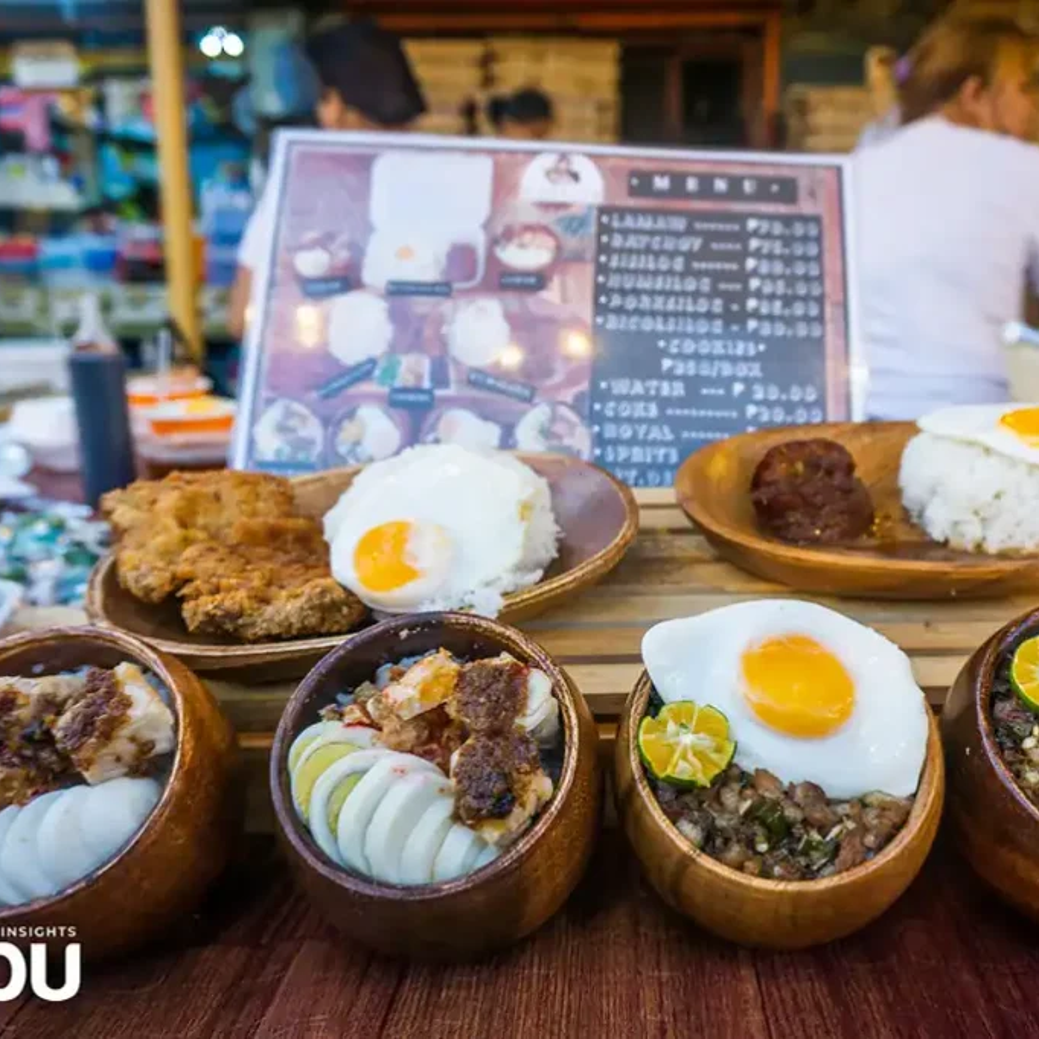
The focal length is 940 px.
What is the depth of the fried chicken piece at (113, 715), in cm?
30.6
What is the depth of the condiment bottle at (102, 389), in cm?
60.9
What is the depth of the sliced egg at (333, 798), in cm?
29.8
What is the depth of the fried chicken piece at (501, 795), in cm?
29.4
